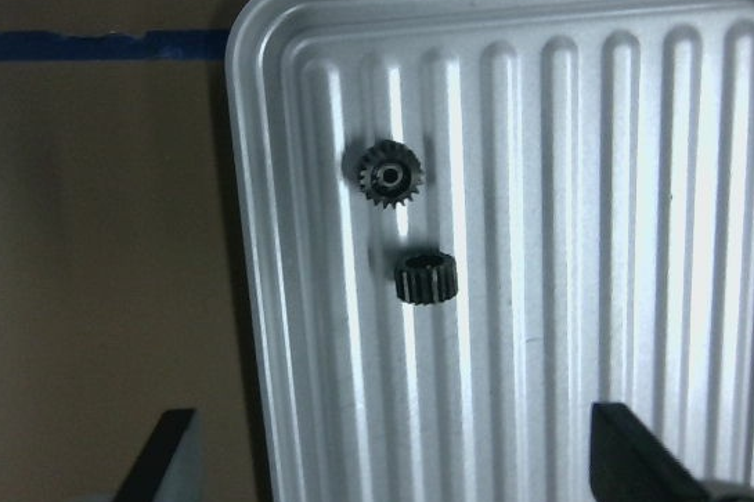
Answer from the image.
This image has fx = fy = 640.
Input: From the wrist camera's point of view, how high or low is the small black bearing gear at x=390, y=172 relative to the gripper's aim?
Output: up 5.7 cm
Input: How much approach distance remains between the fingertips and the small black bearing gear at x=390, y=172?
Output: 6.3 cm
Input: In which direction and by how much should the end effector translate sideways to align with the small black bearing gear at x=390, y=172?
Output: right 0.4 cm
